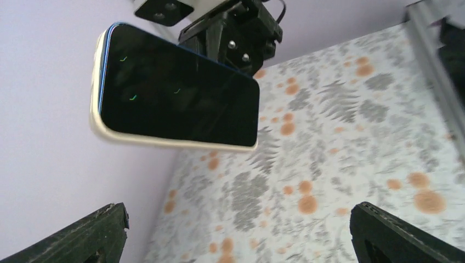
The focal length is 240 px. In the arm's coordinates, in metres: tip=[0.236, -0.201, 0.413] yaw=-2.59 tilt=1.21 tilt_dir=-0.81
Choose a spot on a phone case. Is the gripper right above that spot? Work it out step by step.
Phone case: pixel (113, 136)
Going straight down, the gripper lands: below the picture
Gap right in the picture ≈ -0.070 m
Gap up in the picture ≈ 0.054 m
Picture right, in the arm's axes = (cos(yaw), sin(yaw)) = (cos(-2.59), sin(-2.59)) = (-0.852, -0.524)
Picture up, in the arm's axes = (-sin(yaw), cos(yaw)) = (0.524, -0.852)
Move = gap right × picture right + gap up × picture up = -0.070 × (-0.852, -0.524) + 0.054 × (0.524, -0.852) = (0.088, -0.009) m
Goal = tip + move = (0.236, -0.201) + (0.088, -0.009) = (0.324, -0.210) m
Distance to move = √(0.088² + (-0.009)²) = 0.088 m
Lined up (within 0.02 m)? 0.088 ≥ 0.02, so no
